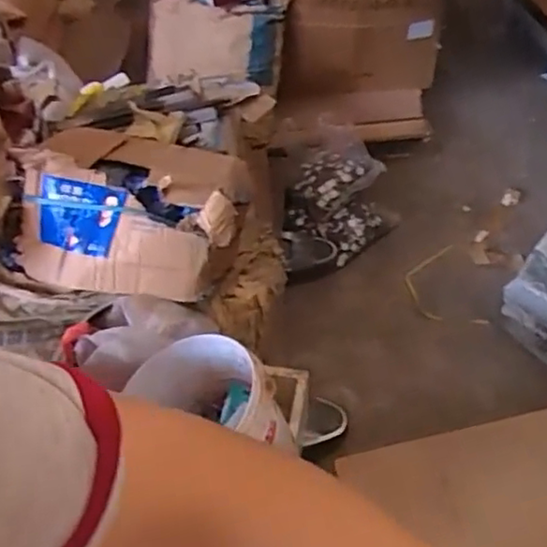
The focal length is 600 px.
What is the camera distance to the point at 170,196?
46.15 inches

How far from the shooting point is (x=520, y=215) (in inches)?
73.91

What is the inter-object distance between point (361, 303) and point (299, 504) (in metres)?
1.44

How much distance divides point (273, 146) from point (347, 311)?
0.62 metres

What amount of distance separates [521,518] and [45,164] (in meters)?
1.25

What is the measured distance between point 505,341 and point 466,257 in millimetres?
286

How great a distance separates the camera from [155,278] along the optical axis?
1.20 metres

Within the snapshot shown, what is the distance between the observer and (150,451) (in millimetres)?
307

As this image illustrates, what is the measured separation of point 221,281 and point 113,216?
0.27m

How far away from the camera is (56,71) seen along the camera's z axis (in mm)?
2147

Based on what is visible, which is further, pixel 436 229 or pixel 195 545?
pixel 436 229

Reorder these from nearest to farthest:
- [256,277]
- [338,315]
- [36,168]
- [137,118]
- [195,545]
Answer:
[195,545]
[36,168]
[256,277]
[137,118]
[338,315]

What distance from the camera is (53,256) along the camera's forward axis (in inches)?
48.93

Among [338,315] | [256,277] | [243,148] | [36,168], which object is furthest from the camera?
[243,148]

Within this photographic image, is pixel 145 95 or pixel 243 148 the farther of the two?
pixel 243 148

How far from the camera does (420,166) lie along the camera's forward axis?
198.2 cm

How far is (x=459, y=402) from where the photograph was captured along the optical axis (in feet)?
5.21

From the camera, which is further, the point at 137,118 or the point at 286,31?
the point at 286,31

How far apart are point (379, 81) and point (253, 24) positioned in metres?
0.48

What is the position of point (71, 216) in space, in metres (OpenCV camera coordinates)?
(-0.398, -0.115, 1.233)

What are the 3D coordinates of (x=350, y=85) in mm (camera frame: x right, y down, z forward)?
(262, -641, 1983)

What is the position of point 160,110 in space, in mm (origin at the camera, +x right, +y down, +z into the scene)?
(-296, -430, 1578)

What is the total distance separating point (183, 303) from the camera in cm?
120.5
